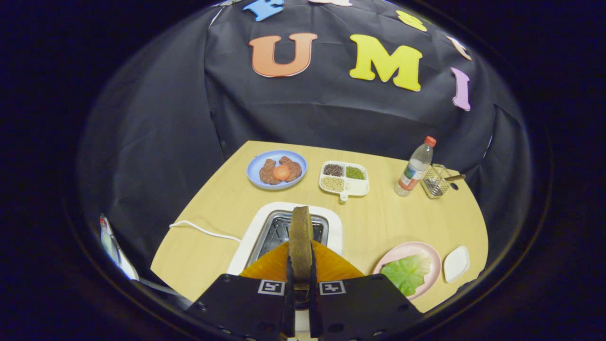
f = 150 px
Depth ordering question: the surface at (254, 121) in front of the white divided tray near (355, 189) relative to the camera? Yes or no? No
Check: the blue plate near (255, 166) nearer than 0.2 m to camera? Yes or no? No
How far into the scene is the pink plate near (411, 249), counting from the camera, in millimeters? Estimated at 266 mm.
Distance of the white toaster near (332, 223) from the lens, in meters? 0.185 m, roughly.
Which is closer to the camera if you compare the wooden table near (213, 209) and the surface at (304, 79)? The wooden table near (213, 209) is closest.
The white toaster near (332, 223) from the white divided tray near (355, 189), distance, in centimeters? Straight line: 29.1 cm.
